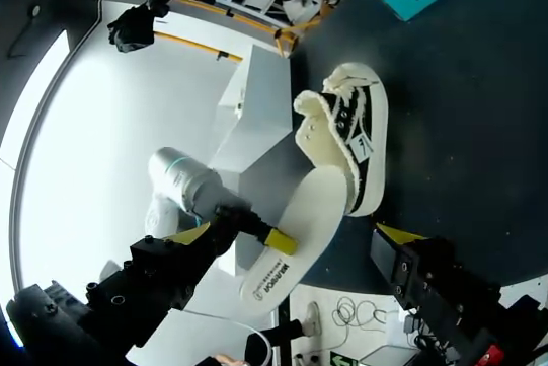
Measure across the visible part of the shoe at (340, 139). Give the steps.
Real size ≈ 13.4 cm
Edge pixels: (296, 139), (385, 139)
Size in pixels = 385 - 296 = 89 px
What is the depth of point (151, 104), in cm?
147.9
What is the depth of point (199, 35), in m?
1.870
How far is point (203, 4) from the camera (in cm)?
159.4
